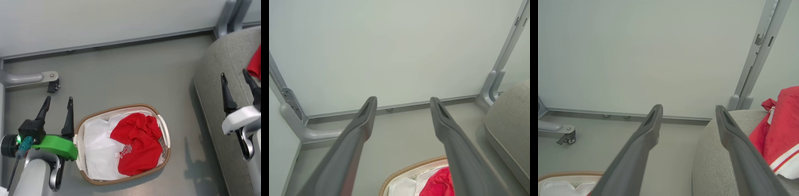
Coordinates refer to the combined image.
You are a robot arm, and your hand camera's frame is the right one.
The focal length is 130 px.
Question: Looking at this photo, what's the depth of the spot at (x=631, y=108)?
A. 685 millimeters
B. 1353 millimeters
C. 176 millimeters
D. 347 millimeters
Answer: A

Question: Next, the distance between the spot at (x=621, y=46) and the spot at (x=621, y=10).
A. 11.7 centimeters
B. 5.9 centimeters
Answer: A

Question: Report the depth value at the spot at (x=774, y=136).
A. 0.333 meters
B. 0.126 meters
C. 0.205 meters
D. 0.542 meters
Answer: C

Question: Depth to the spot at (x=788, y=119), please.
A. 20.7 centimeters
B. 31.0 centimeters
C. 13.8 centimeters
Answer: A

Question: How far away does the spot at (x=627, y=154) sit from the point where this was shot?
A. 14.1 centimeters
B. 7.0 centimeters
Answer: B

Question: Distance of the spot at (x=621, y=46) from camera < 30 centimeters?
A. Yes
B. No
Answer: B

